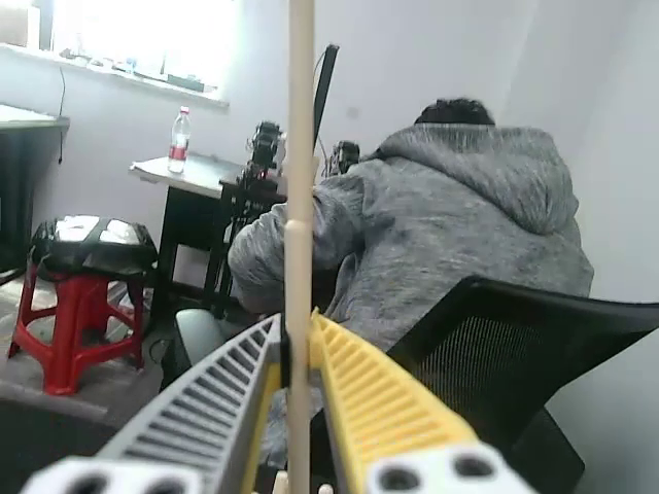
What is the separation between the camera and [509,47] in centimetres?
186.2

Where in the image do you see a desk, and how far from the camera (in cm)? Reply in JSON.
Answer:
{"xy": [192, 177], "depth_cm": 157.9}

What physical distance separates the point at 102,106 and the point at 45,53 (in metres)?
0.320

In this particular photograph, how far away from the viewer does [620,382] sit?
118.7 cm

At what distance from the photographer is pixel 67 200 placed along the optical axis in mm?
2126

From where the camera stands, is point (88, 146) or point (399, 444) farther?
point (88, 146)

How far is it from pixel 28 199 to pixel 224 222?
126.1 centimetres

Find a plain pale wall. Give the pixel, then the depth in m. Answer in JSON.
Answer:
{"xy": [432, 51], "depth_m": 1.899}

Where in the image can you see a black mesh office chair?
[534,355]

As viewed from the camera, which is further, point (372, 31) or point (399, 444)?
point (372, 31)

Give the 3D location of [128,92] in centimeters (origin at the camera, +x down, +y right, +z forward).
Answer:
(-64.3, -81.7, 202.0)

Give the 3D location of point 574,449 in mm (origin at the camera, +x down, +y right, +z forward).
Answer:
(573, 706, 1293)

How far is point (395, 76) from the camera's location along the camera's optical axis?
1.939 m

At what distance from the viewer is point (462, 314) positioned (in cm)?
44.2

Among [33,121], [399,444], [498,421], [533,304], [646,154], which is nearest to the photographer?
[399,444]

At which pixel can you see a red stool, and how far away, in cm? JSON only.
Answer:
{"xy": [82, 286], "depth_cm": 141.4}

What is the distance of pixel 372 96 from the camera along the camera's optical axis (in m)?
1.966

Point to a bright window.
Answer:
(133, 30)

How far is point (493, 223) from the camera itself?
2.300 ft

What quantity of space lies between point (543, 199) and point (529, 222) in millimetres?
39

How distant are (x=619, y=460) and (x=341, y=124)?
1495mm

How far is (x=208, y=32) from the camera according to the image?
197.5 centimetres

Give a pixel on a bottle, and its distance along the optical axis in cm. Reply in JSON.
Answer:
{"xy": [179, 139], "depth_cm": 170.0}
